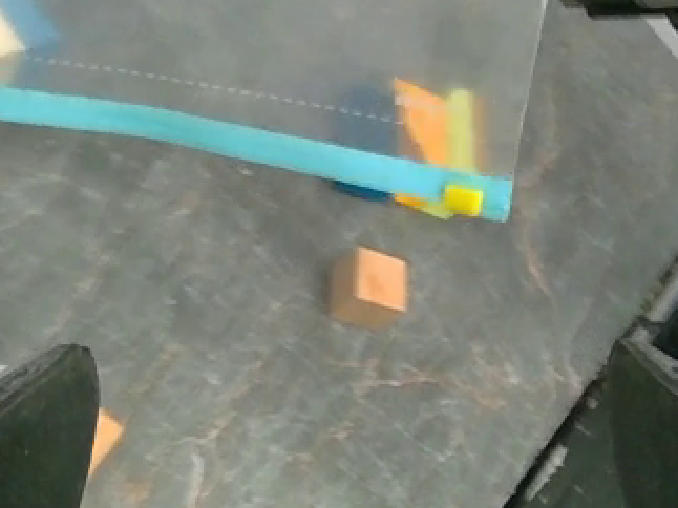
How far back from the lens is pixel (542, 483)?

Somewhere near 502 millimeters.

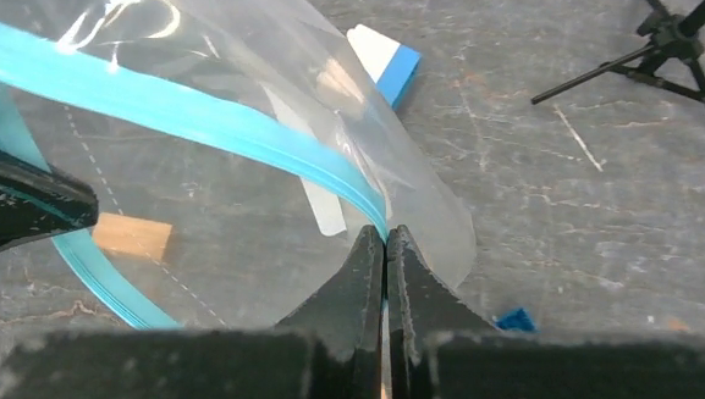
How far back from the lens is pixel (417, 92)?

Somewhere near 441 millimeters.

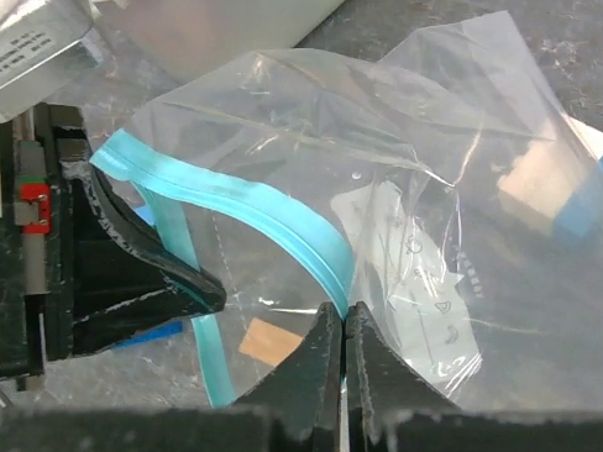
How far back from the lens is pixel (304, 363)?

Somewhere near 98 millimeters.

